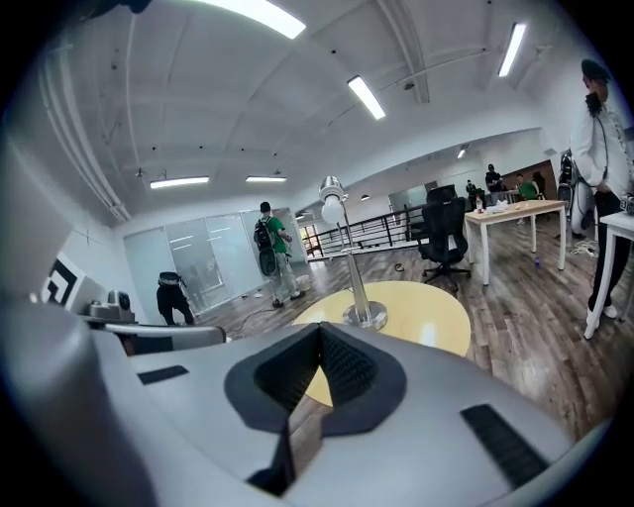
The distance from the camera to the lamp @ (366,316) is 0.45 m.
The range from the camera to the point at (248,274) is 4.33 m.
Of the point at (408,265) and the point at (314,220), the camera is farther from the point at (314,220).
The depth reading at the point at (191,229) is 3.43 m.
